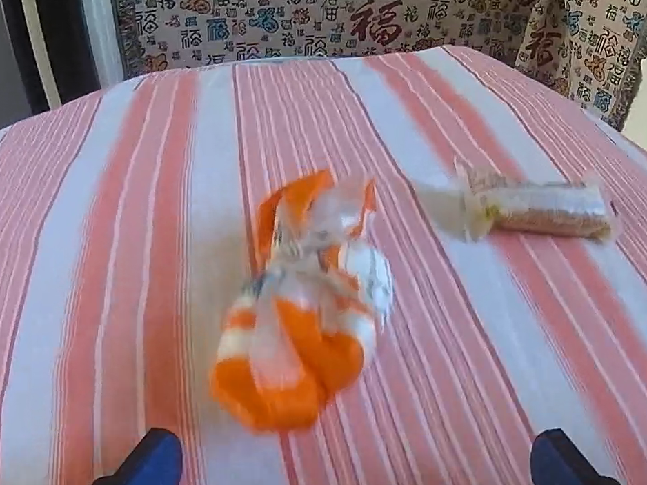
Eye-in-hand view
If the pale yellow snack-bar wrapper at [535, 208] is dragged toward the orange-and-white crumpled wrapper at [304, 315], which side of the pale yellow snack-bar wrapper at [535, 208] leads, right or left? left
Panning which way, right or left, would bring the pale yellow snack-bar wrapper at [535, 208] through the centre of the view before it exits? right
If the photo were read like a map with north at the top, which of the orange-and-white crumpled wrapper at [304, 315] or the pale yellow snack-bar wrapper at [535, 208] would be further south? the orange-and-white crumpled wrapper
With +z pointing forward from the camera, does the orange-and-white crumpled wrapper at [304, 315] have the lesser z coordinate compared with the pale yellow snack-bar wrapper at [535, 208]? yes
